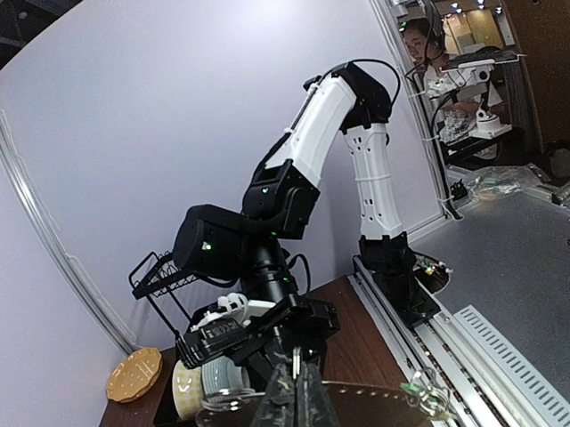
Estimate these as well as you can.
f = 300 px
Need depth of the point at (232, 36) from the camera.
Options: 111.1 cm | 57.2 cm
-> 57.2 cm
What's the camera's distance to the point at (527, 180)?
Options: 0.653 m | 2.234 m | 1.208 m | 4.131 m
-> 0.653 m
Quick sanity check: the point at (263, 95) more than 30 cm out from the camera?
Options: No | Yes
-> Yes
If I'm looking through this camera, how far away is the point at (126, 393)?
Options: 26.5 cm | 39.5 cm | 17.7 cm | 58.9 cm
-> 58.9 cm
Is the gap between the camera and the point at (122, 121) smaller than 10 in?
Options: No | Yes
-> No
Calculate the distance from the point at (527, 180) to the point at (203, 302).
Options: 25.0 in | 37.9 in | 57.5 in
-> 37.9 in
